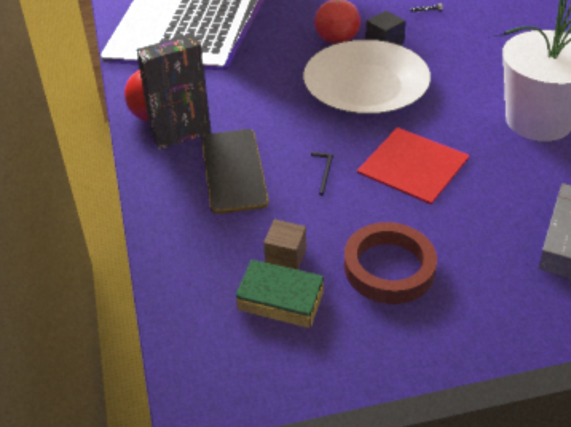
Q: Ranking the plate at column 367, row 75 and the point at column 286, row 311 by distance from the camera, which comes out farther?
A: The plate at column 367, row 75.
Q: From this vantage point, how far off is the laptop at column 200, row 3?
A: Around 1.400 m.
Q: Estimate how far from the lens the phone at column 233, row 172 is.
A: Around 1.089 m.
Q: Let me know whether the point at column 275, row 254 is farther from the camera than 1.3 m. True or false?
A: False.
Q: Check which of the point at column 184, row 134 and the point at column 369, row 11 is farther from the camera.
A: The point at column 369, row 11.
